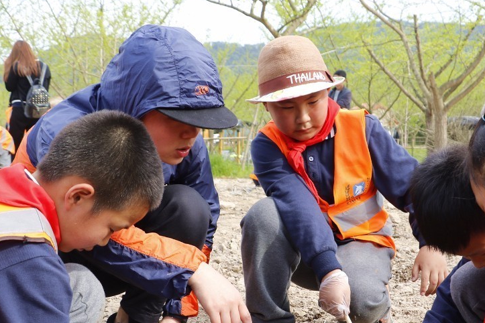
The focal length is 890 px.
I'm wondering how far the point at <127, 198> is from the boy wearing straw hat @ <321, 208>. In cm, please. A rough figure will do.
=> about 82 cm
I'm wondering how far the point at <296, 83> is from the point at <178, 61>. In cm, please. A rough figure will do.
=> about 39 cm
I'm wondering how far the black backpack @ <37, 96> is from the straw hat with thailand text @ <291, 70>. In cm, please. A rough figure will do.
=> about 279 cm
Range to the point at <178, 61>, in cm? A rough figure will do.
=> about 224 cm
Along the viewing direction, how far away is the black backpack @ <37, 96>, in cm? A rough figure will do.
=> about 487 cm
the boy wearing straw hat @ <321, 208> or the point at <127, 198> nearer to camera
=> the point at <127, 198>
